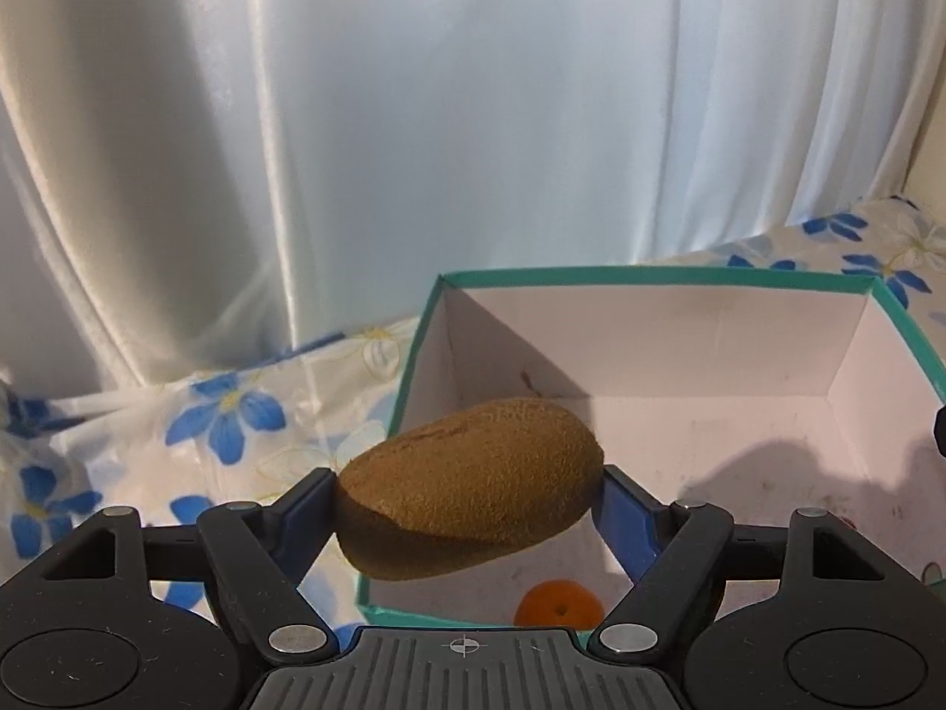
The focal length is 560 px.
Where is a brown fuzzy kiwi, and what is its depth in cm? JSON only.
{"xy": [470, 491], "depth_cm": 12.0}
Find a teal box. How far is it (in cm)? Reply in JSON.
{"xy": [686, 279], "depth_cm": 31.0}
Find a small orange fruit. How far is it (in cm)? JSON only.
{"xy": [559, 603], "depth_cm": 24.3}
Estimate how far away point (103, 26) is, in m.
0.23
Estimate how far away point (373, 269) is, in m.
0.41
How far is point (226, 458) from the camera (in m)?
0.37
